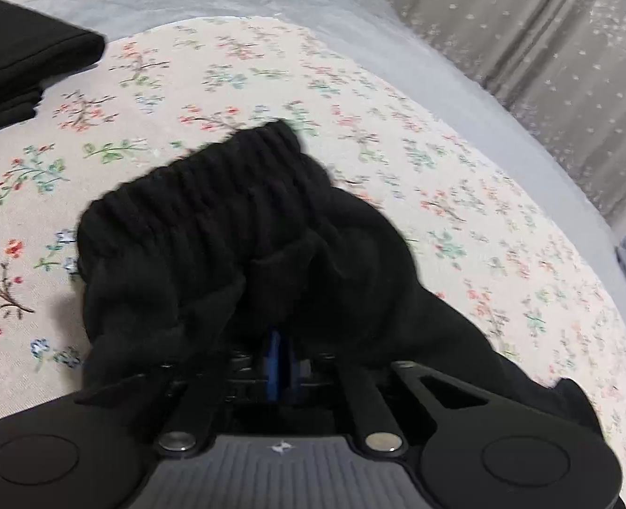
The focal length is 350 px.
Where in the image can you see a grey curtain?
(551,33)

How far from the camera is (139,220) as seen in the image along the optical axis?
98 mm

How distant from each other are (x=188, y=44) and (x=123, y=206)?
0.276m

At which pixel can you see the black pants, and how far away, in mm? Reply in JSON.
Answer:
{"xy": [218, 239], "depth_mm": 110}

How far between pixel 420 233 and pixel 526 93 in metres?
2.057

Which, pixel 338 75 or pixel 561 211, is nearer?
pixel 338 75

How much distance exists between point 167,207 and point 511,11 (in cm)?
222.6

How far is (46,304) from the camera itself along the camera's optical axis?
0.116 meters

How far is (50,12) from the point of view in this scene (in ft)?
0.717

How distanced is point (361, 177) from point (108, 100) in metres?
0.204

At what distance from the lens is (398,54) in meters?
0.660

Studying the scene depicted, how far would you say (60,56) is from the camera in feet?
0.550

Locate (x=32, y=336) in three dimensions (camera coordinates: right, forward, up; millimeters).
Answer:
(-114, 106, -33)

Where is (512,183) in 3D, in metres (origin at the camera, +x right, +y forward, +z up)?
(0.307, 0.467, 0.108)

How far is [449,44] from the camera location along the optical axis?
1700 millimetres

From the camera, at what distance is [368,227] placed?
144 mm

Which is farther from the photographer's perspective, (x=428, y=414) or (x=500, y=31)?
(x=500, y=31)

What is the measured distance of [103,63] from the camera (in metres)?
0.222

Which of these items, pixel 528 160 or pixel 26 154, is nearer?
pixel 26 154
